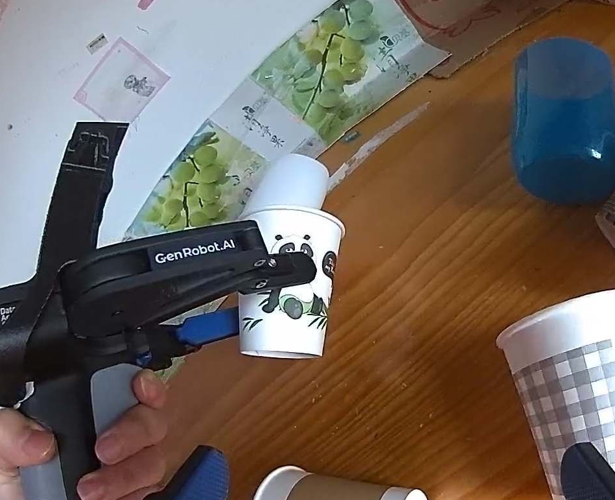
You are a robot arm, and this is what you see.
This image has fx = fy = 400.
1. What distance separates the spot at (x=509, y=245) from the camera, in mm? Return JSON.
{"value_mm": 220}
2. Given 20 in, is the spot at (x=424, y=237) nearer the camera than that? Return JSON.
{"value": true}
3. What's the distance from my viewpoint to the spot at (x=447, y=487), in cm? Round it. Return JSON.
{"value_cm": 18}
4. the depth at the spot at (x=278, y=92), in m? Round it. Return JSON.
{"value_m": 0.39}
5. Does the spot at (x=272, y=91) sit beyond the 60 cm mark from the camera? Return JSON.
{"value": false}
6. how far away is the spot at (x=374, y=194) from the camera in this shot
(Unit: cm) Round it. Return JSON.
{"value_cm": 32}
